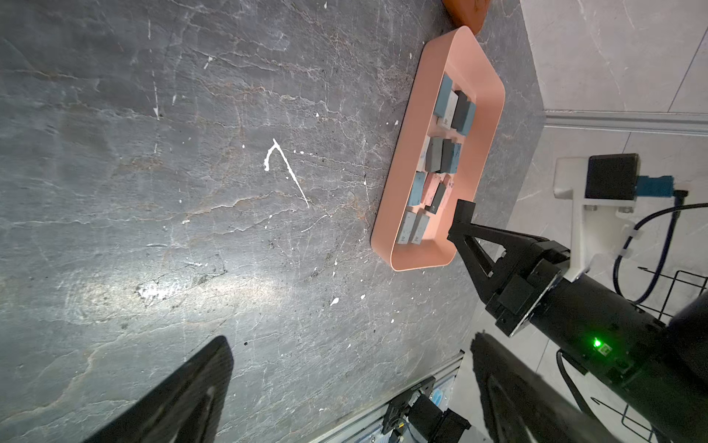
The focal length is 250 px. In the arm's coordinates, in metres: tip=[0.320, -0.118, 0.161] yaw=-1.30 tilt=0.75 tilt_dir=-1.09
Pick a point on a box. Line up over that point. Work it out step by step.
Box: at (421, 261)
Where the gripper would land: (229, 233)
Error right in the image ~ 0.234 m
Error up in the image ~ -0.098 m
Image right, in the arm's axes = (cos(yaw), sin(yaw)) = (cos(-1.30), sin(-1.30)) = (0.267, -0.964)
Image up, in the arm's axes = (-sin(yaw), cos(yaw)) = (0.964, 0.267)
Move = error right * image right + error up * image up = 0.234 * (0.267, -0.964) + (-0.098) * (0.964, 0.267) = (-0.032, -0.252) m
Goal = tip + move = (0.320, -0.118) + (-0.032, -0.252) = (0.288, -0.370) m
Distance to move = sqrt((-0.032)**2 + (-0.252)**2) = 0.254 m
Lined up before moving (within 0.02 m)? 0.254 >= 0.02, so no
